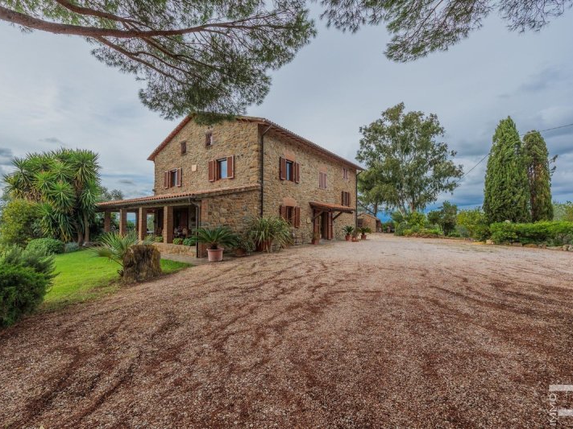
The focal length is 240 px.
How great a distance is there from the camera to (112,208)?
13130 millimetres

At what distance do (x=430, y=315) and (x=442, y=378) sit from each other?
142 cm

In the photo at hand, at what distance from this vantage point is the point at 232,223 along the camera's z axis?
9.56m

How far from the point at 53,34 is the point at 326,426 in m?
6.75

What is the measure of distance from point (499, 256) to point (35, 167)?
22205mm

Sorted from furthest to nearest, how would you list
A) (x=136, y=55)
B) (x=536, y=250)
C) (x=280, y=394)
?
(x=536, y=250), (x=136, y=55), (x=280, y=394)

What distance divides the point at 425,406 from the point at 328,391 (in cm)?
66

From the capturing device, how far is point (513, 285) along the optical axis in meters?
4.78

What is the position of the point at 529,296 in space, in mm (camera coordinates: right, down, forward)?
(3903, 1332, 4103)

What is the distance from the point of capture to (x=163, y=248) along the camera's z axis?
10.3 m

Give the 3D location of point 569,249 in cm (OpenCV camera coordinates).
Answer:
(1146, 142, 1041)

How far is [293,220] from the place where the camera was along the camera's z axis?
12507mm

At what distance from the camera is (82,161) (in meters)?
12.9

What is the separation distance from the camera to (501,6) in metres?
4.21

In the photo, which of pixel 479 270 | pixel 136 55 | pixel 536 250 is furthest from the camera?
pixel 536 250

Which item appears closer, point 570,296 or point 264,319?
point 264,319

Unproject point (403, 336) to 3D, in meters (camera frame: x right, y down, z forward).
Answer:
(1.26, 1.34, 2.70)

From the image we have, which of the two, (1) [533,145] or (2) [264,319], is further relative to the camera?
(1) [533,145]

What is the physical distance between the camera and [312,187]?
14285mm

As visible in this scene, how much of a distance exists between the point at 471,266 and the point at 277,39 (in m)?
7.30

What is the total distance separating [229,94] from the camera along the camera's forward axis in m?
5.72

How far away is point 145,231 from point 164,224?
2495 mm

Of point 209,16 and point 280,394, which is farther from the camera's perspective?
point 209,16
